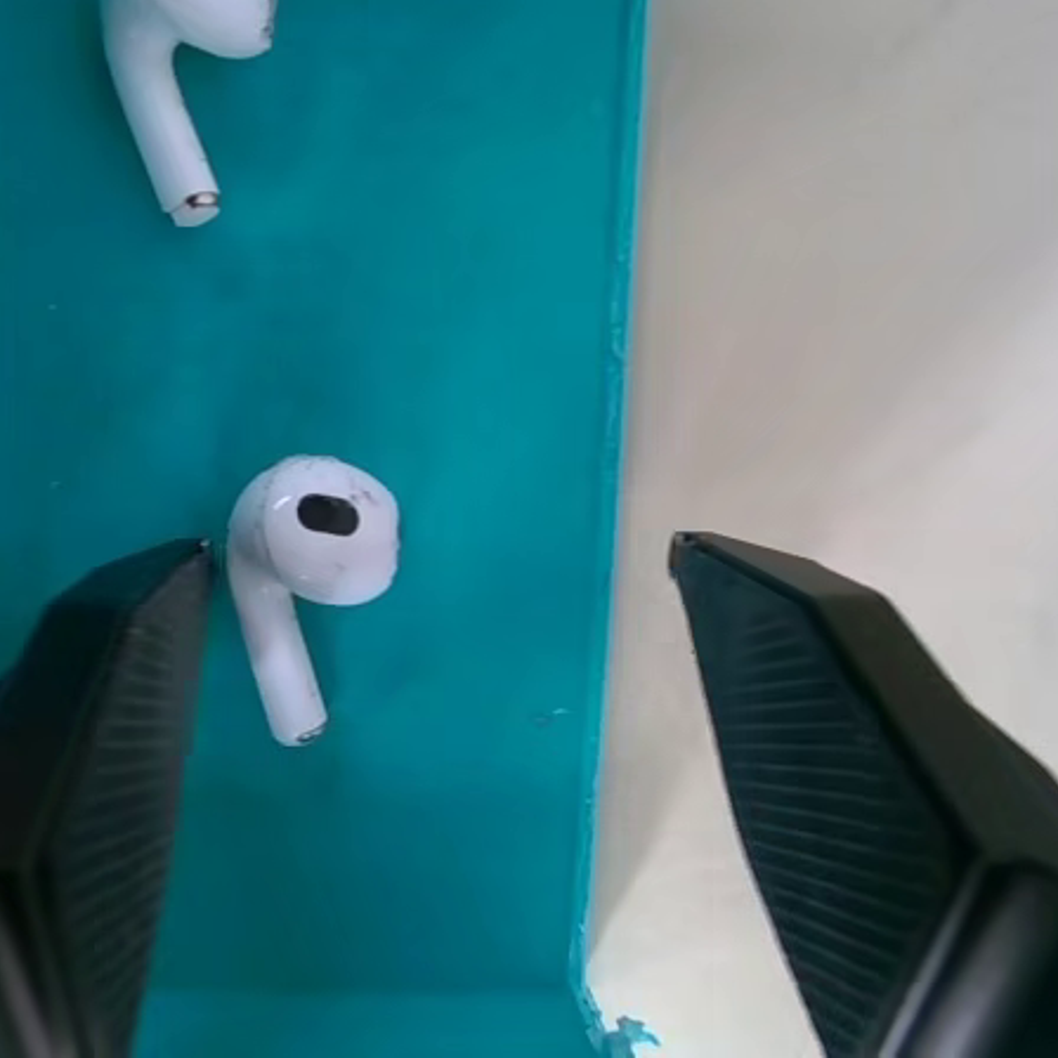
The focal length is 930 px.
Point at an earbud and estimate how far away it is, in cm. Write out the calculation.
Location: (312, 532)
Endpoints: (255, 671), (349, 467)
Size in the image = √((349 − 255)² + (671 − 467)²) = 225 px
True size ≈ 2.8 cm
Distance = focal length × true size ÷ size in the image = 930 × 2.8 ÷ 225 = 11.6 cm
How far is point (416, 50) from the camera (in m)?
0.118
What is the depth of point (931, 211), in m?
0.133
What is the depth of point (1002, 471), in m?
0.137
